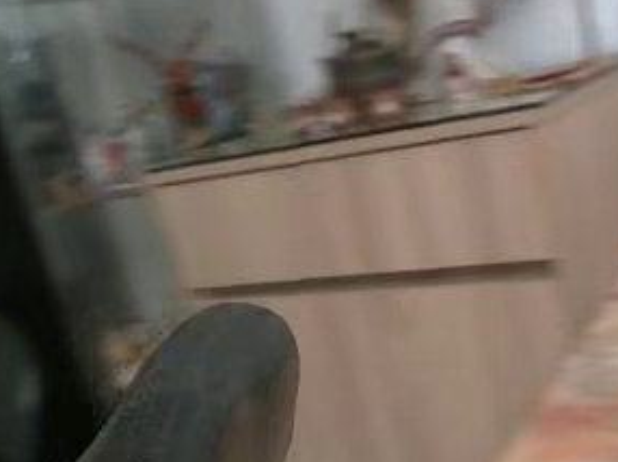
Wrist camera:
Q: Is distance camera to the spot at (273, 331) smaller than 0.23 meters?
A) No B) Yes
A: B
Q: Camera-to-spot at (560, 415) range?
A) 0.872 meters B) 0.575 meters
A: B
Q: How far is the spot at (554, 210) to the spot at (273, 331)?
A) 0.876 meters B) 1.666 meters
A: A
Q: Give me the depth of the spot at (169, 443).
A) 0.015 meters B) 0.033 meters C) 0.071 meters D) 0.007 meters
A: C
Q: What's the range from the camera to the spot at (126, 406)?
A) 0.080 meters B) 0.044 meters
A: A
